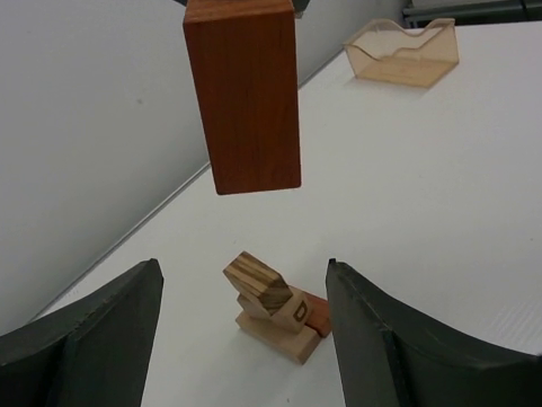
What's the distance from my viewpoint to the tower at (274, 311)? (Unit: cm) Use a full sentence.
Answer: The camera is separated from the tower at (274, 311) by 39.0 centimetres.
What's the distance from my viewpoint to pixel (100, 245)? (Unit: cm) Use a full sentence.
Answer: The camera is separated from pixel (100, 245) by 72.8 centimetres.
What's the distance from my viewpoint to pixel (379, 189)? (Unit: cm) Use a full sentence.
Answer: The camera is separated from pixel (379, 189) by 52.4 centimetres.
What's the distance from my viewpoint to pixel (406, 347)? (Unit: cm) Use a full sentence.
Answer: The camera is separated from pixel (406, 347) by 7.6 centimetres.
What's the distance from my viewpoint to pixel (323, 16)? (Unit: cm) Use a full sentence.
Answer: The camera is separated from pixel (323, 16) by 90.7 centimetres.
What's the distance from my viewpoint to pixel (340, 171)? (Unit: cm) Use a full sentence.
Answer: The camera is separated from pixel (340, 171) by 58.1 centimetres.
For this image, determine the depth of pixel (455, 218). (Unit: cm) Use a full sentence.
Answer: Seen from the camera, pixel (455, 218) lies at a depth of 44.2 centimetres.
